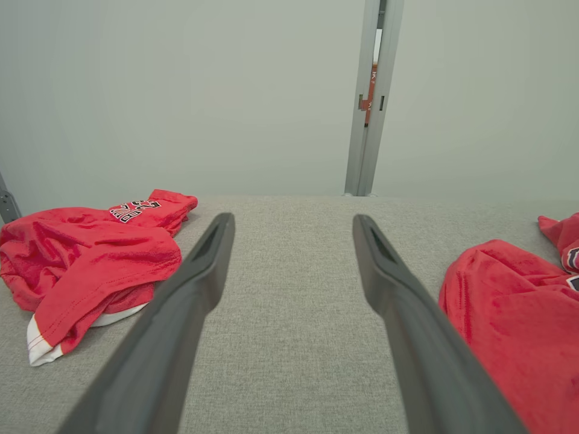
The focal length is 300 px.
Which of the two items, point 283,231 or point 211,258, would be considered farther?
point 283,231

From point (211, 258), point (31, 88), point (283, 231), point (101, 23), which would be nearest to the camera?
point (211, 258)

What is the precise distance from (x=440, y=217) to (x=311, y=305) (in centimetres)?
26.9

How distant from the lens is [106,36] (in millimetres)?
620

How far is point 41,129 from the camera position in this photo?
0.719 m

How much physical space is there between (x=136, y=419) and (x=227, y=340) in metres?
0.207

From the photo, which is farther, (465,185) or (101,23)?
(465,185)

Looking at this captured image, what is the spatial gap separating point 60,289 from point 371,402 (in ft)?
0.884

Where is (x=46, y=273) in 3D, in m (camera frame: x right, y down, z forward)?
(-0.242, 0.056, 0.280)

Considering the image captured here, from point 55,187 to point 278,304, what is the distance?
85.4 centimetres

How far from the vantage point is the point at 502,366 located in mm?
219

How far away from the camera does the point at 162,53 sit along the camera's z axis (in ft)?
2.104

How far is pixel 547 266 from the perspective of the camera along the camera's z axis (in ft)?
1.004

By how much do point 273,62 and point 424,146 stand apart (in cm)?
43.8

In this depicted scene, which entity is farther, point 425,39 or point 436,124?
point 436,124

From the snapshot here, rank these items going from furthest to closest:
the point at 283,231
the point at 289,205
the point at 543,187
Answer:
the point at 543,187, the point at 289,205, the point at 283,231

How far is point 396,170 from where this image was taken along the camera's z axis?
0.793 meters

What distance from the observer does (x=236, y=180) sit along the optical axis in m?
0.799

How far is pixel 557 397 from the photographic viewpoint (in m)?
0.189

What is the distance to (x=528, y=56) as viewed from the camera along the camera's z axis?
657mm

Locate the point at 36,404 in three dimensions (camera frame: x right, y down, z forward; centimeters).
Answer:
(-18.1, 13.5, 19.9)

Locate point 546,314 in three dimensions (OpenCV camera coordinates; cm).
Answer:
(21.4, 8.2, 24.2)

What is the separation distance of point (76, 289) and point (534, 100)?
0.981 m
